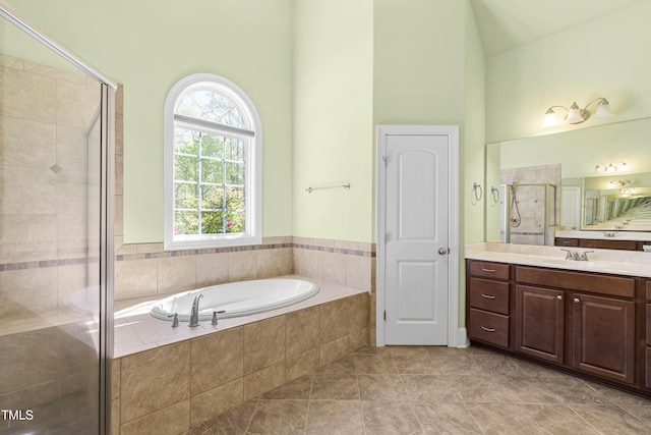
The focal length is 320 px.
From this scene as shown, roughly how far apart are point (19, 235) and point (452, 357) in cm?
291

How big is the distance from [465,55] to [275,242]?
2.62 m

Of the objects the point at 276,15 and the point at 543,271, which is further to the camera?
the point at 276,15

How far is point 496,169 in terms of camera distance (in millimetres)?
3250

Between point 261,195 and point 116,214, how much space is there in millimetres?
1367

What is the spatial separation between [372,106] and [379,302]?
5.84ft

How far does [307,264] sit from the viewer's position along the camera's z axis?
11.7 feet

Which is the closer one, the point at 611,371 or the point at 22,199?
the point at 22,199

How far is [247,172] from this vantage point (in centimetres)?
350

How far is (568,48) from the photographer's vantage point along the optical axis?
2.89 meters

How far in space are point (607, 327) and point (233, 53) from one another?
3.87 metres

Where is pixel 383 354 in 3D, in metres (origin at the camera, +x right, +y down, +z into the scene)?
(0.51, 1.18, 2.81)

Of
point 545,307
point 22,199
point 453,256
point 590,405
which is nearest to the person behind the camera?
point 22,199

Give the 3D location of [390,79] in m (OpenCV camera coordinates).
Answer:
(0.59, -1.25, 2.96)

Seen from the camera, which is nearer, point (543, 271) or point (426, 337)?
point (543, 271)

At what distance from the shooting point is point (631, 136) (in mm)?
2564

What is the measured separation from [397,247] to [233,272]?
1637mm

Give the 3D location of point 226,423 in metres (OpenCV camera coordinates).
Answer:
(-0.57, 1.18, 1.87)

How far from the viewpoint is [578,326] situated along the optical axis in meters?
2.34

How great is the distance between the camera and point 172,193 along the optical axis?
2.89 metres

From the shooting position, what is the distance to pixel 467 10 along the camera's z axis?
2977 millimetres

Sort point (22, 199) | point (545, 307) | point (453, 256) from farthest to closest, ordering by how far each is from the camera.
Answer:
point (453, 256), point (545, 307), point (22, 199)

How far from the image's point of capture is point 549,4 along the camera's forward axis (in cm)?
282
